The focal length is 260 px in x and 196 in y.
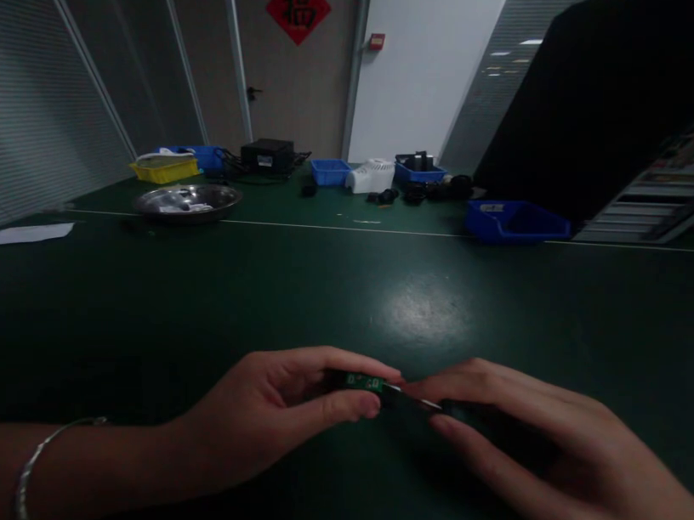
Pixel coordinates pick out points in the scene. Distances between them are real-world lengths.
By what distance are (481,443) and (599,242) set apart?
57.4 cm

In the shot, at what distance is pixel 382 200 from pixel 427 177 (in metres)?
0.175

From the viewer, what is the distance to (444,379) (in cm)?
14.9

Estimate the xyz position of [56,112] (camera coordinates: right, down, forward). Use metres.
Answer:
(-1.768, -1.201, 1.392)

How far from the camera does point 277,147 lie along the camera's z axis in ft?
2.544

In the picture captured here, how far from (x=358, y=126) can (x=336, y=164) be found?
241.3 cm

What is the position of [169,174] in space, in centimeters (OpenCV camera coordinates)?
(-48.3, -31.1, 66.4)

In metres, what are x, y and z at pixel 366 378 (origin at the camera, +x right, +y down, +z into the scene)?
(0.011, 0.096, 0.162)

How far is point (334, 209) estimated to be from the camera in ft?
1.930

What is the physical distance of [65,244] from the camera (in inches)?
18.08

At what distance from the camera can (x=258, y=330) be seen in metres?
0.546

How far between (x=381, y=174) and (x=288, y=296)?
0.448m

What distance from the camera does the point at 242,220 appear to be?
49.3 centimetres

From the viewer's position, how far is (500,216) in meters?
0.554

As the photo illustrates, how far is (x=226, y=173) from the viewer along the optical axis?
738 millimetres

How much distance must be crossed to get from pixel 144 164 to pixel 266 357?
2.671 feet

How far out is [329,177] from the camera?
712 mm

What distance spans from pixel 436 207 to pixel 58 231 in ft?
2.478
